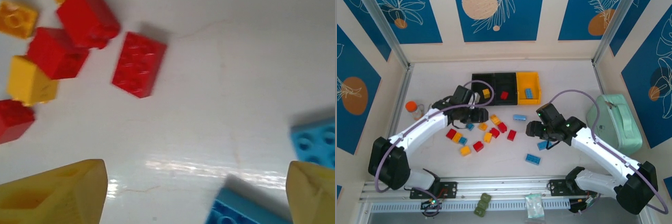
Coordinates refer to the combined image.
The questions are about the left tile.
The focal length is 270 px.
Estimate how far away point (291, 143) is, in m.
0.198
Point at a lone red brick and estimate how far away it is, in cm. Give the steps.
Pixel: (138, 65)
Edge pixels: (129, 93), (147, 37)
Span in the image = √((147 − 129)² + (93 − 37)²) = 59 px
True span ≈ 4.8 cm
Distance from the camera = focal length × true span / span in the image = 270 × 4.8 / 59 = 22.0 cm
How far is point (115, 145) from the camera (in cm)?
25.5
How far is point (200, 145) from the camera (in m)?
0.224
